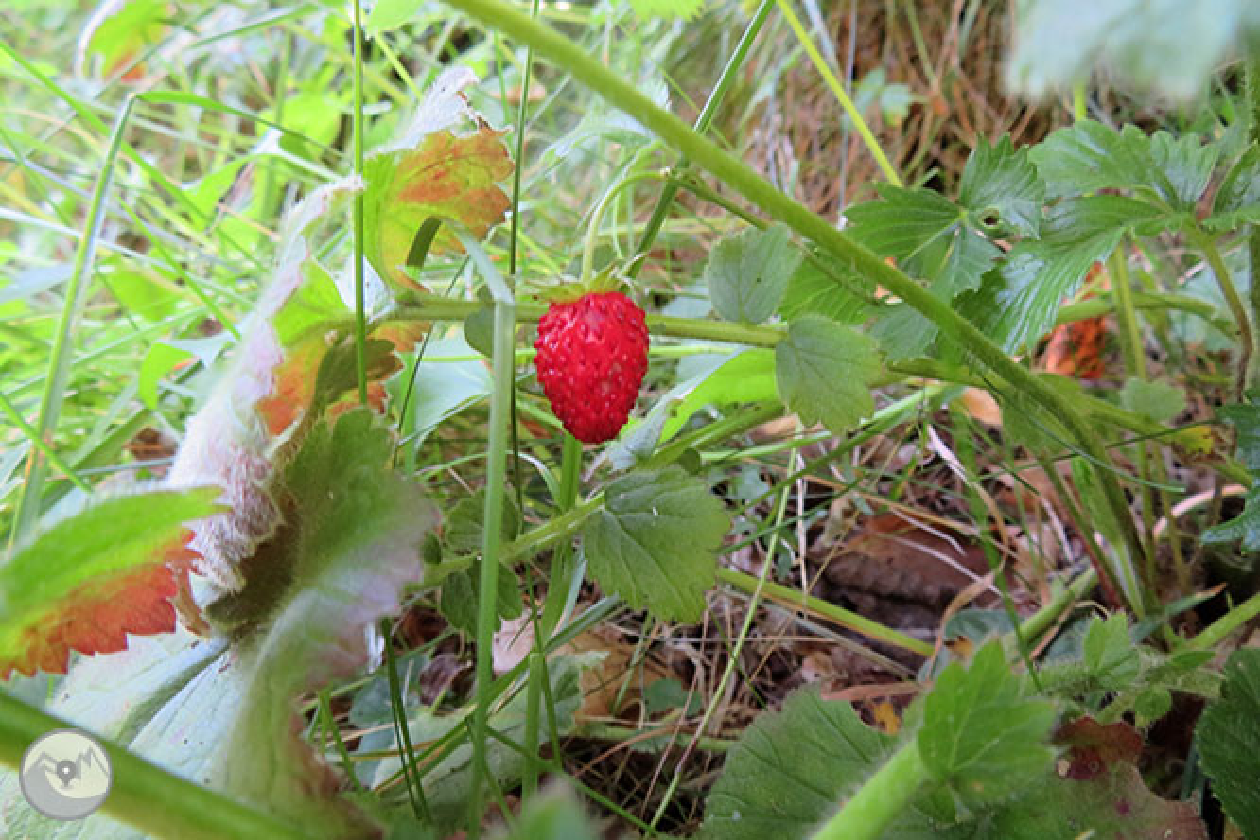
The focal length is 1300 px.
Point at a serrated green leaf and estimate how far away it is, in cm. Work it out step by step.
Position in the image: (1124, 163)
Opposite edges: (1030, 154), (1211, 171)
Apparent span = sqrt((1211 - 1030)^2 + (171 - 154)^2) = 182 px
True span ≈ 2.2 cm
Depth = focal length * true span / apparent span = 1300 * 2.2 / 182 = 15.7 cm
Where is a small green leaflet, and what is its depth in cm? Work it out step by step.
Position in the image: (984, 731)
Opposite edges: (977, 653), (996, 801)
Apparent span = sqrt((996 - 977)^2 + (801 - 653)^2) = 149 px
True span ≈ 1.3 cm
Depth = focal length * true span / apparent span = 1300 * 1.3 / 149 = 11.3 cm
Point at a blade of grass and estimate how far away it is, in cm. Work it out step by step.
Position in the image: (67, 335)
Opposite edges: (17, 540), (127, 97)
Apparent span = sqrt((127 - 17)^2 + (540 - 97)^2) = 456 px
True span ≈ 5.6 cm
Depth = focal length * true span / apparent span = 1300 * 5.6 / 456 = 16.0 cm
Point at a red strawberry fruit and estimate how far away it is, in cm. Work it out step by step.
Position in the image: (593, 362)
Opposite edges: (589, 441), (598, 292)
Apparent span = sqrt((598 - 589)^2 + (441 - 292)^2) = 149 px
True span ≈ 1.6 cm
Depth = focal length * true span / apparent span = 1300 * 1.6 / 149 = 14.0 cm
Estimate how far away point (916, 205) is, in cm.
16.4
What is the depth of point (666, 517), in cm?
13.8
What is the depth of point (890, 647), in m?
0.191
